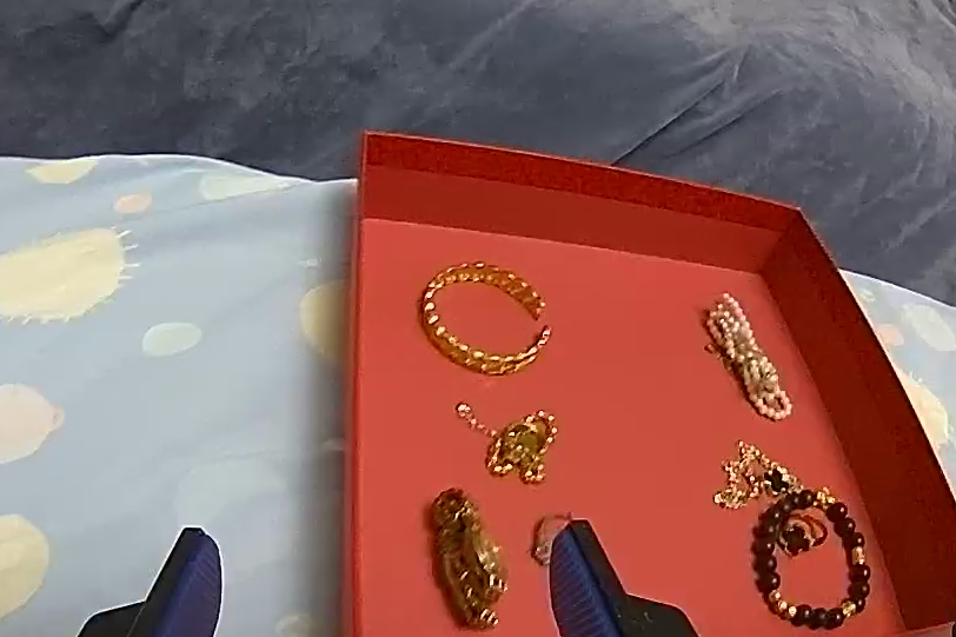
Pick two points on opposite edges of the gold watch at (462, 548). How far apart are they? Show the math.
Real size ≈ 4.9 cm
Edge pixels: (443, 491), (489, 629)
Size in pixels = sqrt((489 - 443)^2 + (629 - 491)^2) = 145 px
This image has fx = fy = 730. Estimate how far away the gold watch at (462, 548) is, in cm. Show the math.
Distance = focal length * real size / size in pixels = 730 * 4.9 / 145 = 24.7 cm
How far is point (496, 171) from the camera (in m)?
0.335
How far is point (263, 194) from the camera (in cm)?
34.9
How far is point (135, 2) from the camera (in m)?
0.665
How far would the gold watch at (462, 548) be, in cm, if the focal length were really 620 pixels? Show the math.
Distance = focal length * real size / size in pixels = 620 * 4.9 / 145 = 21.0 cm
